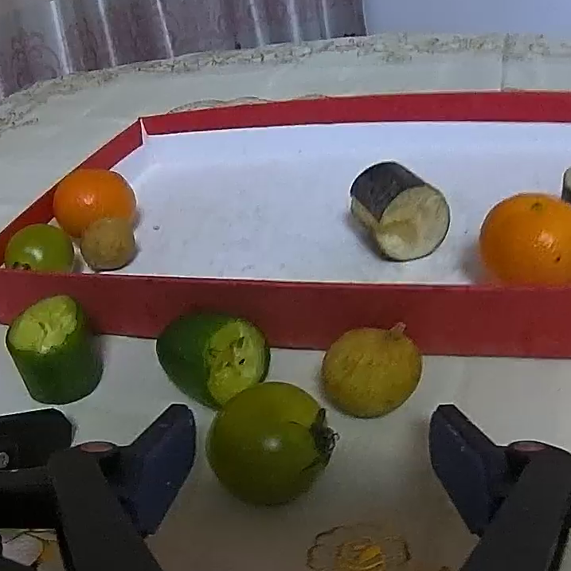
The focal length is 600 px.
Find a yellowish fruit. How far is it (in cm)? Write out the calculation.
Location: (370, 372)
Edges: (345, 332), (396, 409)
Span in the image = √((396 - 345)² + (409 - 332)²) = 92 px
Real span ≈ 2.9 cm
Depth = focal length × real span / span in the image = 600 × 2.9 / 92 = 18.9 cm
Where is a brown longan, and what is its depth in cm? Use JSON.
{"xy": [107, 243], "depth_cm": 27.0}
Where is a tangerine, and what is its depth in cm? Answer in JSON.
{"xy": [535, 239], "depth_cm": 20.1}
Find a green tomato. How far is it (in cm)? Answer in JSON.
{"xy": [40, 248], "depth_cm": 25.8}
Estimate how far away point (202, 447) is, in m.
0.181
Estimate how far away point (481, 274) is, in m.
0.238
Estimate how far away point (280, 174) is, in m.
0.344
